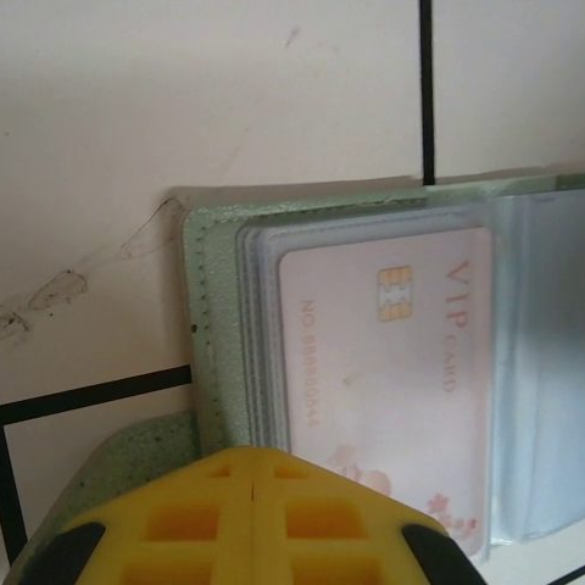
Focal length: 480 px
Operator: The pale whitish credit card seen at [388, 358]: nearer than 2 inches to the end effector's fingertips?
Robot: yes
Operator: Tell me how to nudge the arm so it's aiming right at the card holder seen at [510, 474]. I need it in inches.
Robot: right 2.8, then down 1.2
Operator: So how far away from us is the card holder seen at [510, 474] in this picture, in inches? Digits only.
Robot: 5.2
